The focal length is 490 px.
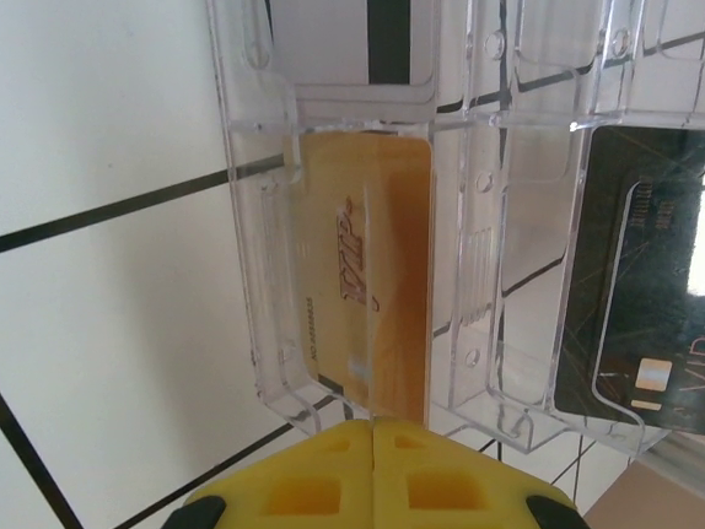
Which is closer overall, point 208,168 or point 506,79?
point 208,168

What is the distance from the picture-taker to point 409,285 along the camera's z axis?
0.406 feet

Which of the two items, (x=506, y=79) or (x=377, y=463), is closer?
(x=377, y=463)

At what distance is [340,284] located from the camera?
142mm

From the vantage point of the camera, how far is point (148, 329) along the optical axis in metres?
0.142

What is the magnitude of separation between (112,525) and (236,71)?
0.474 ft

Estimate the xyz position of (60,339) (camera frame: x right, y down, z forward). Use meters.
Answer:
(-0.077, 0.020, 0.128)

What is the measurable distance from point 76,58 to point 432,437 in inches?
4.47

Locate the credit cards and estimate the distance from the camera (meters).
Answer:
[657, 312], 0.135 meters

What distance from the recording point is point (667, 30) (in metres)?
0.268

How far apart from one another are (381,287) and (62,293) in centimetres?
8.3

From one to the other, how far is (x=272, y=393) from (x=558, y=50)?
0.632ft

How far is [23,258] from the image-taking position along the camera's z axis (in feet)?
0.388

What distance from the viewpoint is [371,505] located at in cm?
6.1

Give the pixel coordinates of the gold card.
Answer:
(369,300)

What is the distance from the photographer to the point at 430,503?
7.1cm

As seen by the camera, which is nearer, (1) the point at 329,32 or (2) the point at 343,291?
(1) the point at 329,32

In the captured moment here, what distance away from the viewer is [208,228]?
0.144 meters

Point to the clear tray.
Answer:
[252, 152]

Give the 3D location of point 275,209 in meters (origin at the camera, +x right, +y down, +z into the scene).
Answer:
(-0.024, -0.017, 0.151)
